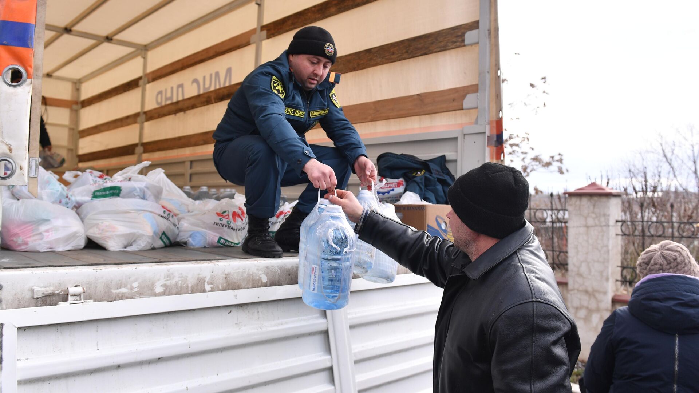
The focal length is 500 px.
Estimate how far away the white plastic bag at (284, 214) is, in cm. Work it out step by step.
Edge pixels: (296, 199), (273, 232)
Real size ≈ 25.3 cm
Apparent size = √((296 - 273)² + (232 - 199)²) = 40 px
Distance = focal length × real size / apparent size = 500 × 25.3 / 40 = 316.2 cm
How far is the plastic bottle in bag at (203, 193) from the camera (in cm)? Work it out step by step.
Edge pixels: (192, 197), (212, 197)
Real size ≈ 17.8 cm
Apparent size = 212 - 192 = 20 px
Distance = focal length × real size / apparent size = 500 × 17.8 / 20 = 445.0 cm
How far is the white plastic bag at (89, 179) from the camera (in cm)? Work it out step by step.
Edge pixels: (67, 187), (111, 177)
Real size ≈ 30.9 cm
Apparent size = √((111 - 67)² + (187 - 177)²) = 45 px
Distance = focal length × real size / apparent size = 500 × 30.9 / 45 = 343.3 cm
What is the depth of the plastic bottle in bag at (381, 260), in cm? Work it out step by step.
Edge pixels: (393, 205), (374, 282)
Real size ≈ 38.2 cm
Apparent size = √((393 - 374)² + (282 - 205)²) = 79 px
Distance = focal length × real size / apparent size = 500 × 38.2 / 79 = 241.8 cm
